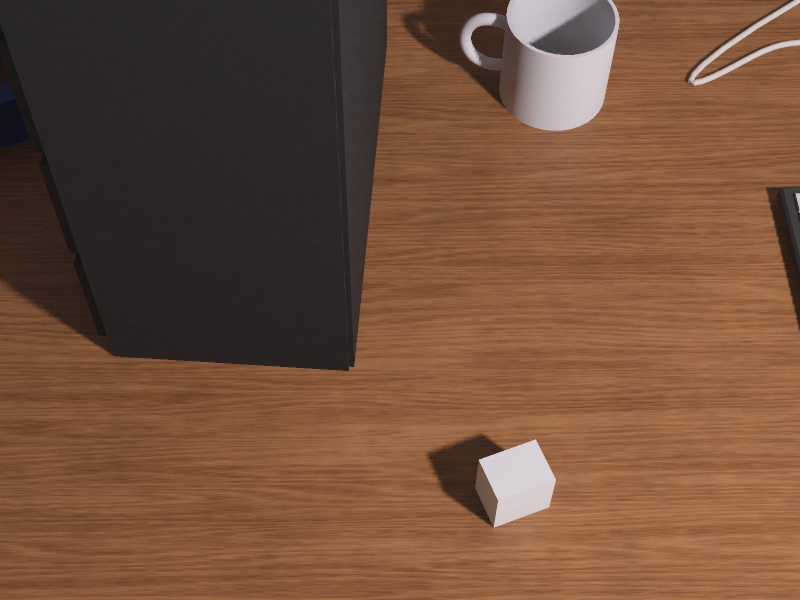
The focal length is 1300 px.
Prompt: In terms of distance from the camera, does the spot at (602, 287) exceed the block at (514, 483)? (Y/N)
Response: Y

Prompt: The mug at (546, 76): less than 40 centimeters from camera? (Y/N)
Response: N

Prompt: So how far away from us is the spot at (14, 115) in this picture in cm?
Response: 101.8 centimeters

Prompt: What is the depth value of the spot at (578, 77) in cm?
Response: 100.5 centimeters

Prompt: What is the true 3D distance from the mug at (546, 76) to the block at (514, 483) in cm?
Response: 33.9 centimeters

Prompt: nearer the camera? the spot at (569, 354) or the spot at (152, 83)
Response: The spot at (152, 83)

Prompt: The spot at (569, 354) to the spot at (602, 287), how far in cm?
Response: 6.5 centimeters

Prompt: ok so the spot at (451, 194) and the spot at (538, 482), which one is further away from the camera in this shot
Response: The spot at (451, 194)

